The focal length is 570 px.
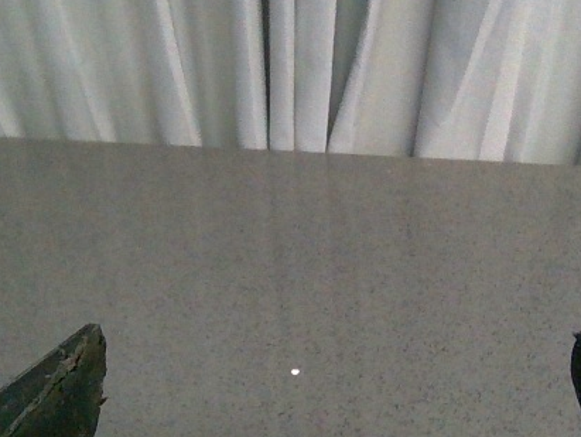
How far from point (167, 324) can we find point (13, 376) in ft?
0.375

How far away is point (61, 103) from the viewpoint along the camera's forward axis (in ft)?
2.407

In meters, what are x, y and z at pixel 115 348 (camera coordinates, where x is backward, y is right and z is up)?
(-0.423, -0.132, -0.098)

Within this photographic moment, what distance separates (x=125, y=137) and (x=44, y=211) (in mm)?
198

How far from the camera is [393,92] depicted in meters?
0.648

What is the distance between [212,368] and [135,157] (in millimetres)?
374

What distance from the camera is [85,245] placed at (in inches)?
21.23

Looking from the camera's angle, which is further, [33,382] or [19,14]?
[19,14]

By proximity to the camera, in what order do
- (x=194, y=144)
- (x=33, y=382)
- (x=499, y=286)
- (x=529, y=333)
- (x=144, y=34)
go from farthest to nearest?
(x=194, y=144) → (x=144, y=34) → (x=499, y=286) → (x=529, y=333) → (x=33, y=382)

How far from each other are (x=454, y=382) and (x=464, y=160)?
1.137 feet

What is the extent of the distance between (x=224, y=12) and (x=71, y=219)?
286 mm

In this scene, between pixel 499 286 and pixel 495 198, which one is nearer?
pixel 499 286

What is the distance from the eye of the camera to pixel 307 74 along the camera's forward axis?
24.90 inches

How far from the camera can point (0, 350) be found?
42.6 cm

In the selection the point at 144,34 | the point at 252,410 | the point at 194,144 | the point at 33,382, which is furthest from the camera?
the point at 194,144

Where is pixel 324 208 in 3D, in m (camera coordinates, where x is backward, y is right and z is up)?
(-0.586, 0.035, 0.010)

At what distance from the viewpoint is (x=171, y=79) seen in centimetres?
68.2

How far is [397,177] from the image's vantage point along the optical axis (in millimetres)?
638

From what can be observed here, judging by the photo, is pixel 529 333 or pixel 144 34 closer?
pixel 529 333

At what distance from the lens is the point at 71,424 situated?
3.37 inches

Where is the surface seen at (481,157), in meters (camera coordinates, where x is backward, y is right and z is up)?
(-0.656, 0.223, 0.071)

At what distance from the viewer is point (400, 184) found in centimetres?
62.6

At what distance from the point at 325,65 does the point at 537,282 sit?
1.033 feet
